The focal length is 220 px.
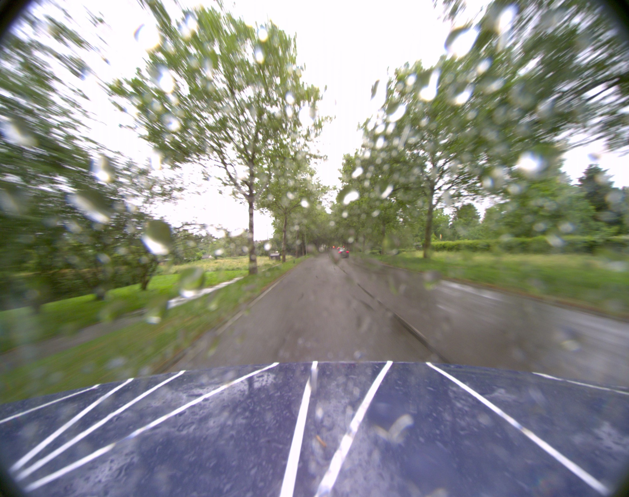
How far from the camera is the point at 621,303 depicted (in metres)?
5.12

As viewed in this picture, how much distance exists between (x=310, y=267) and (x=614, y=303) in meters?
15.8

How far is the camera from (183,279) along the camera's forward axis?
25.9m

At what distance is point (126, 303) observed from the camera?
46.7ft

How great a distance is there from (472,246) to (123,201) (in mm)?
39377

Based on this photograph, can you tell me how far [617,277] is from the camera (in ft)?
41.8

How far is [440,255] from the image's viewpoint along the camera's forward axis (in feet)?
119

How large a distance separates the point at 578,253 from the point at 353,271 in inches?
868

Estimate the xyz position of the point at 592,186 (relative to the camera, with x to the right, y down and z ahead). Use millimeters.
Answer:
(47076, -10850, 37551)

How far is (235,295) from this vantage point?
7831mm

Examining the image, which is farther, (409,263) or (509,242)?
(509,242)

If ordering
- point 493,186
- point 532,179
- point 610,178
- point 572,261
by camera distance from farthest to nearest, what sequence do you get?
1. point 610,178
2. point 572,261
3. point 532,179
4. point 493,186

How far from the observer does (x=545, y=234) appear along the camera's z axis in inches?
1032

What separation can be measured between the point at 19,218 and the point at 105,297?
10.9 meters

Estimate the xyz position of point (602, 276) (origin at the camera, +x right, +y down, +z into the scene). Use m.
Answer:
(17.17, 1.53, 13.20)

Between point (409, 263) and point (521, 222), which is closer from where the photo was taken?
point (409, 263)

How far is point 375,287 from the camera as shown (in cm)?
932

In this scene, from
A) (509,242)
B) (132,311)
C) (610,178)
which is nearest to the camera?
(132,311)

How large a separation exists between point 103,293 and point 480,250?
40.9 m

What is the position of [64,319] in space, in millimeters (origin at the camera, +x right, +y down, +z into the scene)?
(-12223, 3354, 10744)

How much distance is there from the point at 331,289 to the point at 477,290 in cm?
520

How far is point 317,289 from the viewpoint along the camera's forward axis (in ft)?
30.5

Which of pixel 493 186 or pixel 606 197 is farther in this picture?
pixel 606 197
